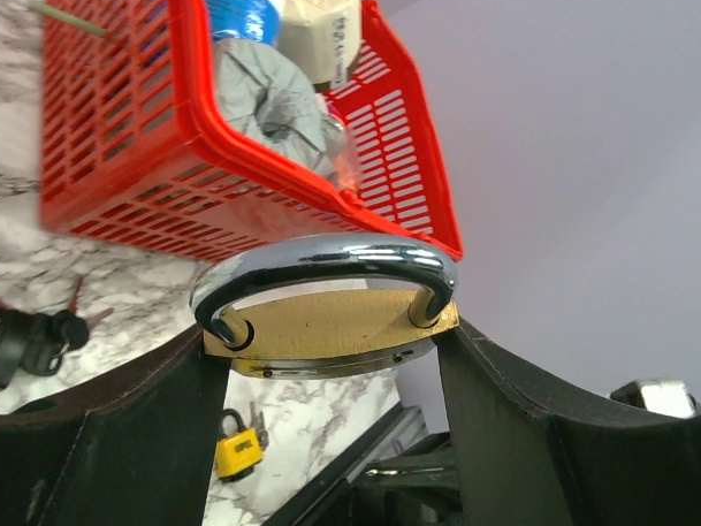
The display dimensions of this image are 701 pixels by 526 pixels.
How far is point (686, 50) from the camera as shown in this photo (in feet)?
2.153

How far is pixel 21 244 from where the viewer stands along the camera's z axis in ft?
1.194

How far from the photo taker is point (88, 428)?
0.066 metres

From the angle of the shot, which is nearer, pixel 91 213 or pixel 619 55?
pixel 91 213

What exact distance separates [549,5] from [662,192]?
357 millimetres

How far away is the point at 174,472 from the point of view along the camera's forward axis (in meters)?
0.097

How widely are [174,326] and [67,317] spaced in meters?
0.115

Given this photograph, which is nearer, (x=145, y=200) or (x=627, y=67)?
(x=145, y=200)

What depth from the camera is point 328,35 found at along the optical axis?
1.433ft

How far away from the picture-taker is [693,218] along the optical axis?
2.171 feet

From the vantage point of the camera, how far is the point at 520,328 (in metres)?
0.786

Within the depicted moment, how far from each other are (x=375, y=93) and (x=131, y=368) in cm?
65.7

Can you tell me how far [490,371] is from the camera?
9.3 centimetres

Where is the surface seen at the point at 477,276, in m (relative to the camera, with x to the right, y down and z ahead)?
(0.230, 0.025, 0.817)

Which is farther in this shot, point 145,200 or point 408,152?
point 408,152

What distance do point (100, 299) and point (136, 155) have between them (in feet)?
0.605

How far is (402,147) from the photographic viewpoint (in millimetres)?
660

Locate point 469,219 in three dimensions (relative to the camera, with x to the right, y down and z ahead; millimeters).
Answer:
(216, -79, 818)

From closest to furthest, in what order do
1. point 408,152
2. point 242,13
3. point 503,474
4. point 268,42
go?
point 503,474 → point 242,13 → point 268,42 → point 408,152

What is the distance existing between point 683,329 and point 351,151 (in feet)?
1.890

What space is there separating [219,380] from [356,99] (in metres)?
0.634

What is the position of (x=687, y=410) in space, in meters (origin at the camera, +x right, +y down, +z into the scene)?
(0.174, 0.076, 0.227)

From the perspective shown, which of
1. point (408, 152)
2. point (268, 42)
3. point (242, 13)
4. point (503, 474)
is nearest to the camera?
point (503, 474)
